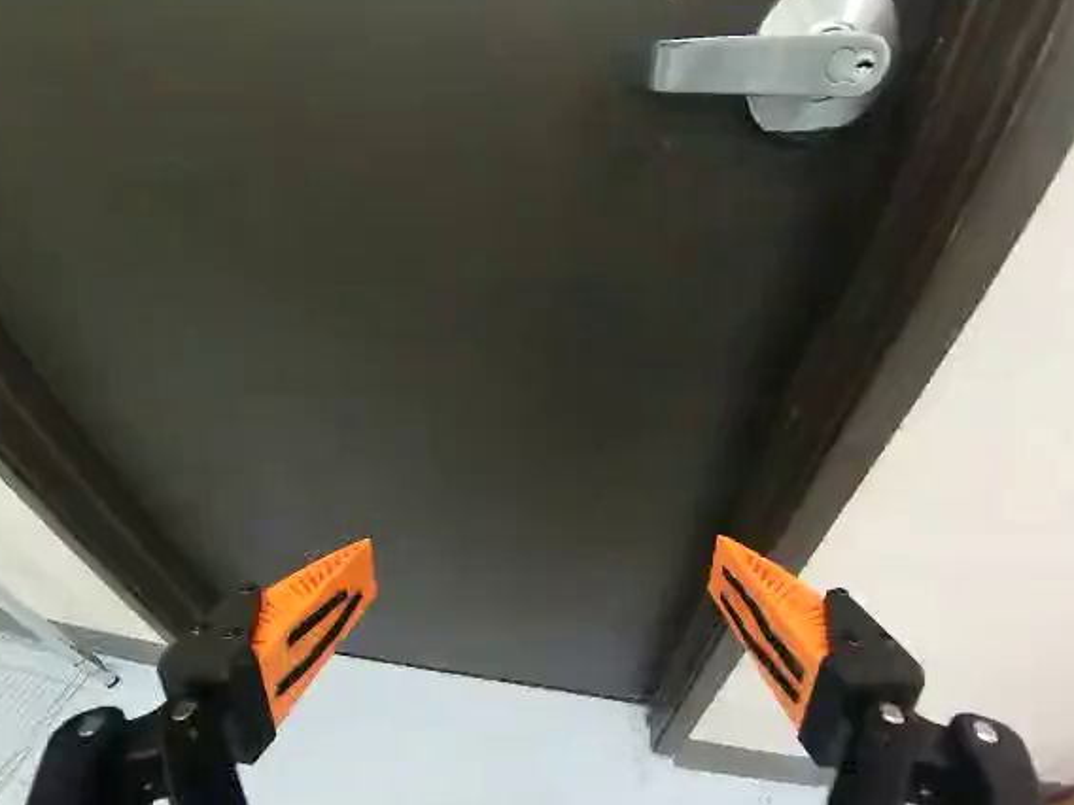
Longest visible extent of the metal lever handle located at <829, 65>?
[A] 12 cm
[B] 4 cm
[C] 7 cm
[A] 12 cm
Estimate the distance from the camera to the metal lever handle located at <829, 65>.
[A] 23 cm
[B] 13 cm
[A] 23 cm
